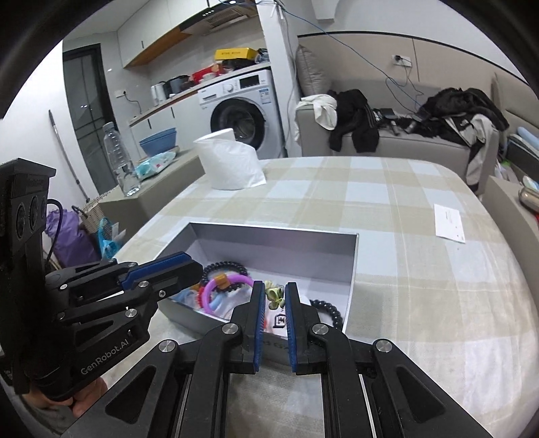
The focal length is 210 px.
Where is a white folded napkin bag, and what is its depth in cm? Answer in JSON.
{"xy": [229, 162], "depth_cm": 41.6}
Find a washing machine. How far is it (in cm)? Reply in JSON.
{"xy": [242, 115], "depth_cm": 131.4}
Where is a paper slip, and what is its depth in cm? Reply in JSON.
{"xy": [449, 222], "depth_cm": 22.7}
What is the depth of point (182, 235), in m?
0.22
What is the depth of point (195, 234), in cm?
23.5
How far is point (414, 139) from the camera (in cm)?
87.9
